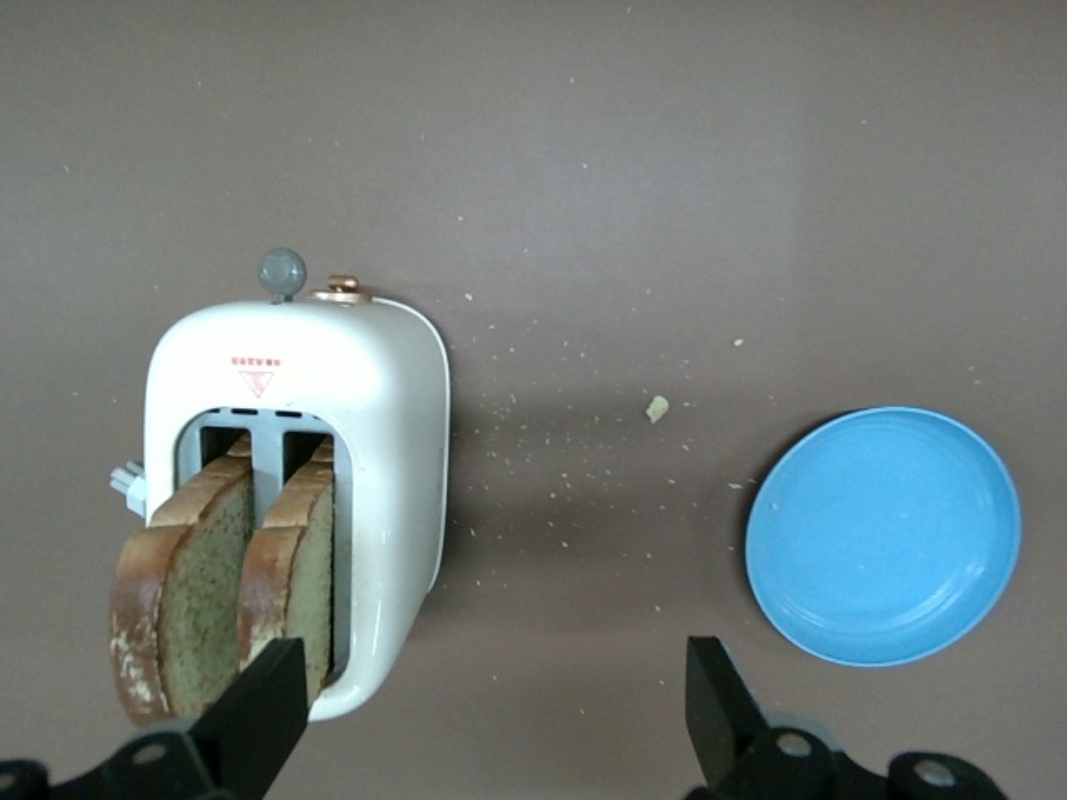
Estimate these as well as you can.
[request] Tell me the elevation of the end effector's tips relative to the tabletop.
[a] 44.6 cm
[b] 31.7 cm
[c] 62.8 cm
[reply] b
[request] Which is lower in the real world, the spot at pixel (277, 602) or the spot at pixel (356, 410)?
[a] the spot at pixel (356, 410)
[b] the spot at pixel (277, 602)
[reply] a
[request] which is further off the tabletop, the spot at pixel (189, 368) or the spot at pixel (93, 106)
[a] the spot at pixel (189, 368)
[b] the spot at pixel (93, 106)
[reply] a
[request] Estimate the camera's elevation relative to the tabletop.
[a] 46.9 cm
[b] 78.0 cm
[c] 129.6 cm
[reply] a
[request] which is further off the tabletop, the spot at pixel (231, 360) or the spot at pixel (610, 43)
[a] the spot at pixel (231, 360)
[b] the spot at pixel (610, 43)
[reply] a
